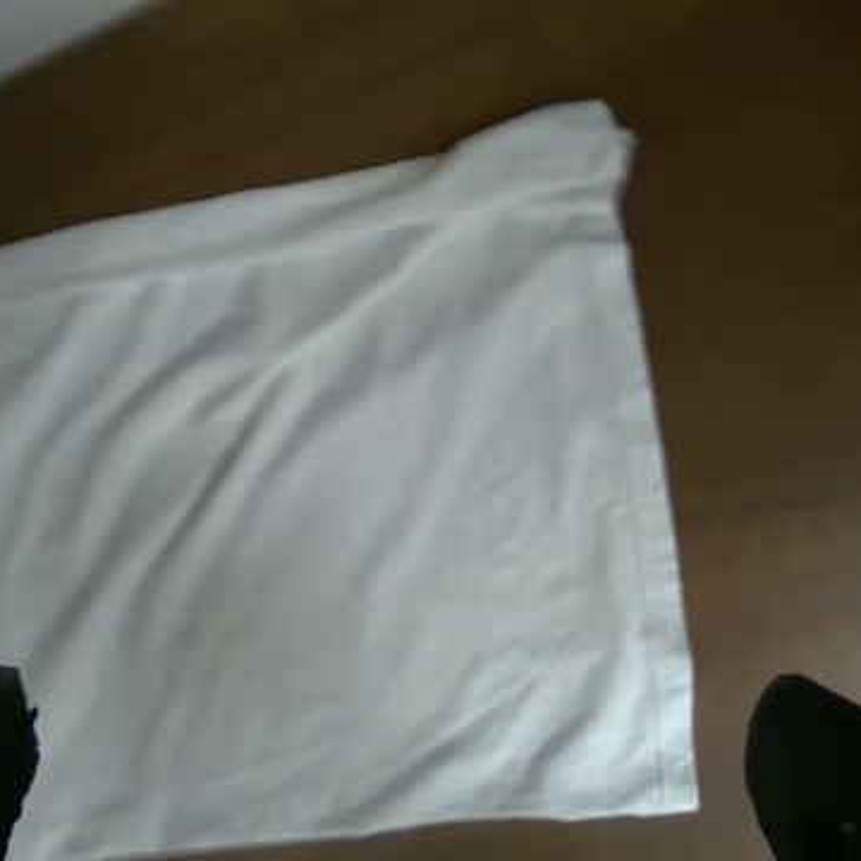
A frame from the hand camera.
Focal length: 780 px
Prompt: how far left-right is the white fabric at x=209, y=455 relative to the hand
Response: From here, 11.3 cm left.

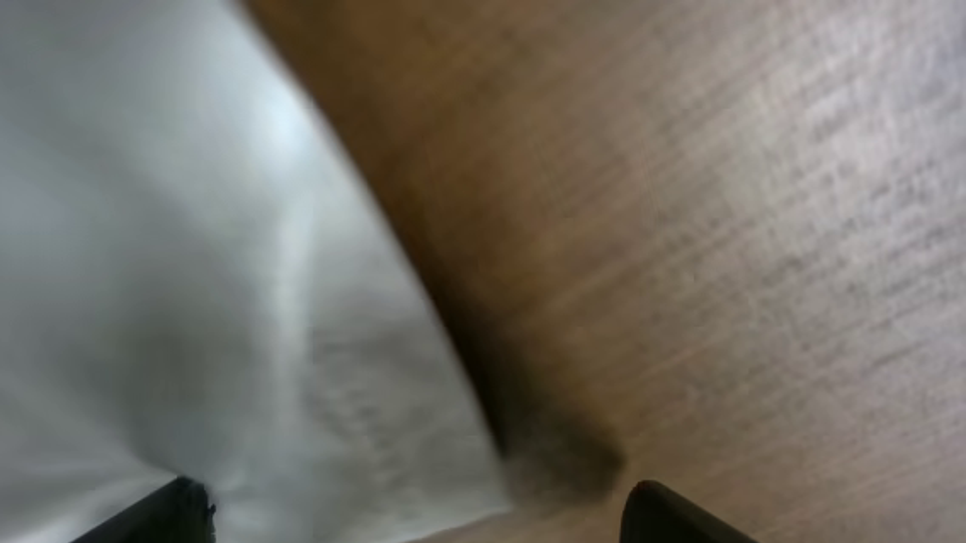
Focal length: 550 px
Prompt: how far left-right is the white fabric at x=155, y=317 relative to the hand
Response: From here, 4.0 cm left.

